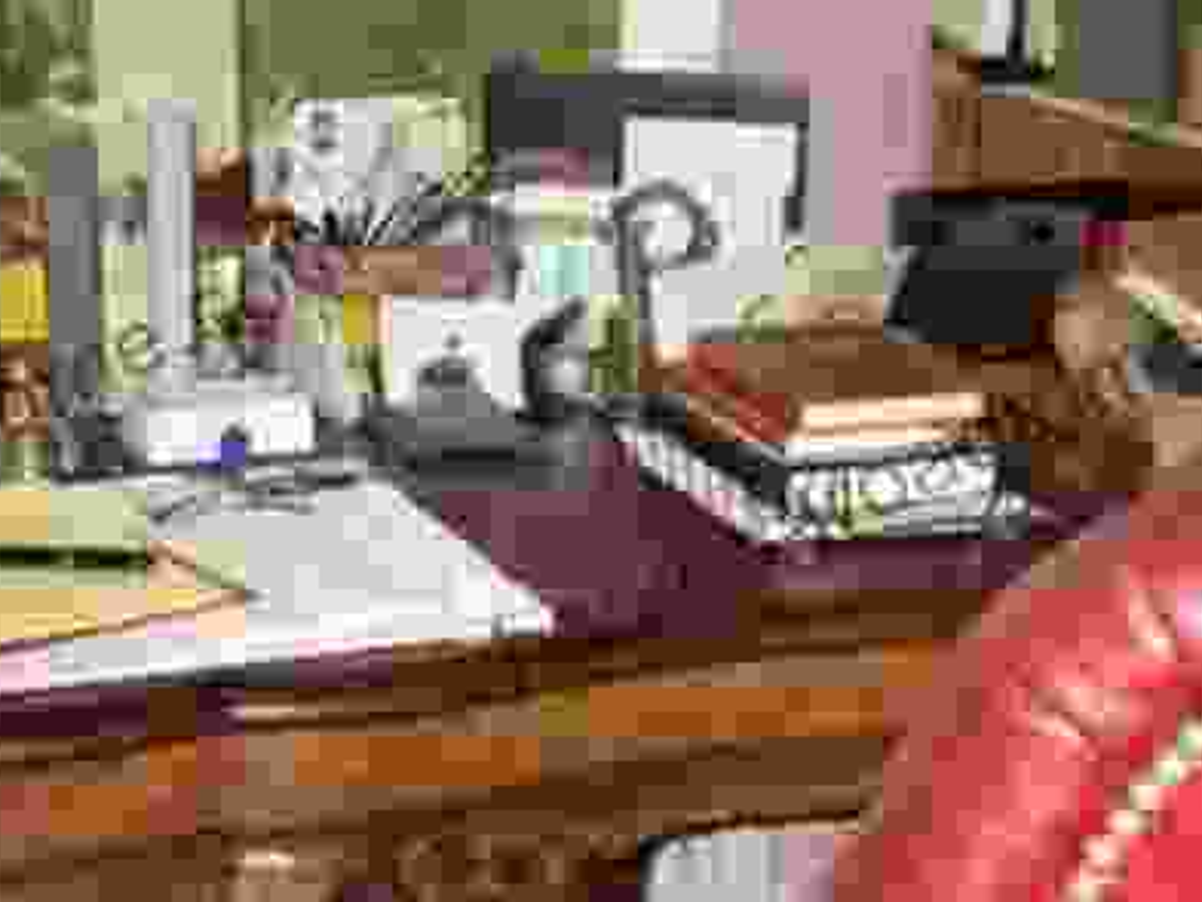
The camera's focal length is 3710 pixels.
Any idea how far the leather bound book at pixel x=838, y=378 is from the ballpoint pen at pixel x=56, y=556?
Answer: about 0.60m
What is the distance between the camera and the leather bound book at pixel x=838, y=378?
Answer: about 2.68m
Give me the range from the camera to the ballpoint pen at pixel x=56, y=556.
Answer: about 2.47m
